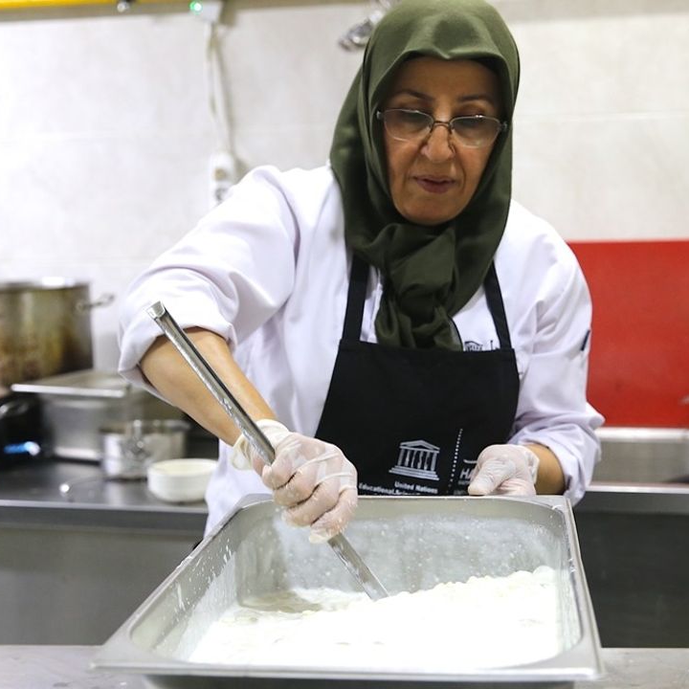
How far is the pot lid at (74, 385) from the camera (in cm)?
252.7
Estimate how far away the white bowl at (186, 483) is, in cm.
216.4
